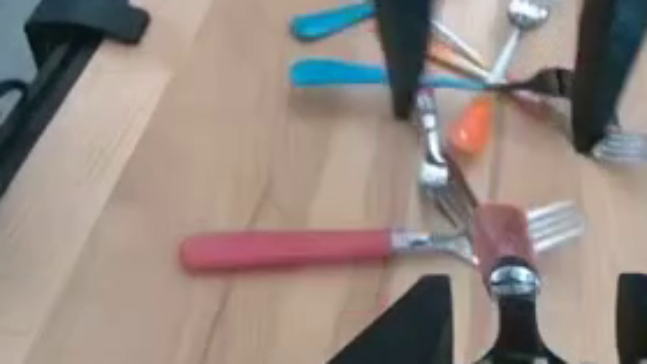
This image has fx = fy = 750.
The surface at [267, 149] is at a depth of 40.5 cm.
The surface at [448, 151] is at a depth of 41.2 cm.
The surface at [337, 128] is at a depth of 41.8 cm.
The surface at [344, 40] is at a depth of 46.5 cm.
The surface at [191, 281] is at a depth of 35.3 cm.
